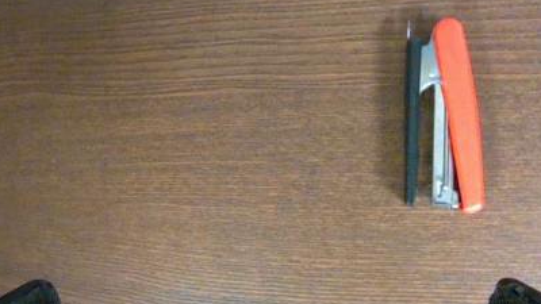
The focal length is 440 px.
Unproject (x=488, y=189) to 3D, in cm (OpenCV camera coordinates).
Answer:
(12.1, 2.1, 24.1)

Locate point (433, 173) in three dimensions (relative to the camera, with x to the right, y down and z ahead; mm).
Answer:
(87, 12, 234)

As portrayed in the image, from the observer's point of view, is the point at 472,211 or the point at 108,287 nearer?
the point at 472,211

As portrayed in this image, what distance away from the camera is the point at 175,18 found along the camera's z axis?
0.294m

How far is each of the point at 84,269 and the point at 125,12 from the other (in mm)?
177

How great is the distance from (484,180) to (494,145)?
2.0cm

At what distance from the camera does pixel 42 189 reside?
309 mm

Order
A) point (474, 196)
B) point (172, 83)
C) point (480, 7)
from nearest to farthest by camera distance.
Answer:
1. point (474, 196)
2. point (480, 7)
3. point (172, 83)

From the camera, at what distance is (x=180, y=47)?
29.2cm

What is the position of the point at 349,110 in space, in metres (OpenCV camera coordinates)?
(0.047, -0.025, 0.263)

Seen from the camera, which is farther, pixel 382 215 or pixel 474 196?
pixel 382 215

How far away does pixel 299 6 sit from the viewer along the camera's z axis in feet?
0.902

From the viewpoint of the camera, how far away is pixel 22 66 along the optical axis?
32.0cm

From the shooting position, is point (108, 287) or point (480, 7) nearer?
point (480, 7)

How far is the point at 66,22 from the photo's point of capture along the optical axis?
314mm

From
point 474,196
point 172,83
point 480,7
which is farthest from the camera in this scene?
point 172,83

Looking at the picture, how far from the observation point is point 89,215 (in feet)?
0.980

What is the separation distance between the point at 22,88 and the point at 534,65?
1.105 ft

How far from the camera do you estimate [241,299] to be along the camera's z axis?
0.270 metres

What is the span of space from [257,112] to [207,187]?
5.7 cm

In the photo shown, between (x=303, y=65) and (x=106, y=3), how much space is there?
150 mm

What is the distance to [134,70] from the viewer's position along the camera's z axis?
299 mm

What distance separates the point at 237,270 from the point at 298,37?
5.90 inches
